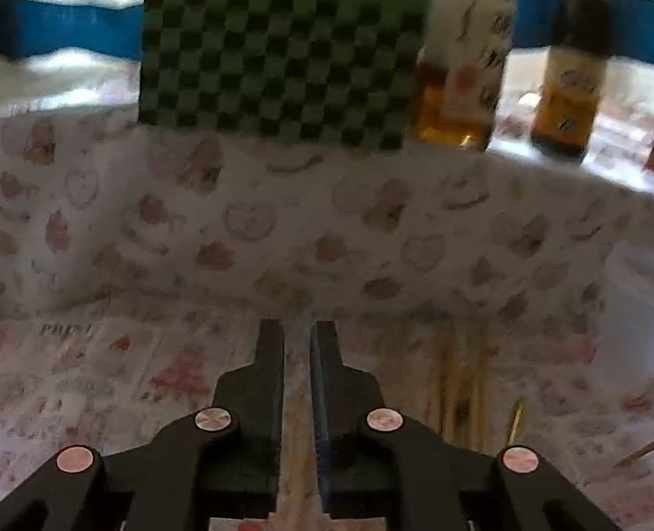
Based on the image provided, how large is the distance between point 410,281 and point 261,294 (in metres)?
0.118

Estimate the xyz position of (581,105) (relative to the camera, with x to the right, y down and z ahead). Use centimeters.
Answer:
(22.9, -13.4, 32.9)

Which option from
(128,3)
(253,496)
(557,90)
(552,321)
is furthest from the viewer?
(552,321)

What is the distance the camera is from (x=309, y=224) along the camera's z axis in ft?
1.041

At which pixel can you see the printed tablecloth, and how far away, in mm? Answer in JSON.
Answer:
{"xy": [3, 422], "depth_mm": 203}

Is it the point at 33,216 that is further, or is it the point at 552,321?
the point at 552,321

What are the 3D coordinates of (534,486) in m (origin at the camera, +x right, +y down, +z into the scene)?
(0.036, 0.039, 0.064)

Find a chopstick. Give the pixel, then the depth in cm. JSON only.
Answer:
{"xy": [290, 516], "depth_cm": 19.7}

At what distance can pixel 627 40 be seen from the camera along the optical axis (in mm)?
297

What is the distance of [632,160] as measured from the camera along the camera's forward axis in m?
0.430

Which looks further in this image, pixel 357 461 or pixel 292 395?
pixel 292 395

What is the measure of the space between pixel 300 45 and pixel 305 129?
0.176 feet

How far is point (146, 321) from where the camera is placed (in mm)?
313

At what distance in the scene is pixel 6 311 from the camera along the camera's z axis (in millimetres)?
337

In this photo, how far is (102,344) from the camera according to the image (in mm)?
280

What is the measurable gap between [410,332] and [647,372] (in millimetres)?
208

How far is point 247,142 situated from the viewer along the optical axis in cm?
28.7

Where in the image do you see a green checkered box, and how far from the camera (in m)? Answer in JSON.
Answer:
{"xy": [279, 38], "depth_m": 0.239}

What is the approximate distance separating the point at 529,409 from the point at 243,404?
0.885 ft

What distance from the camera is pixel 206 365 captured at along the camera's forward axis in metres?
0.286
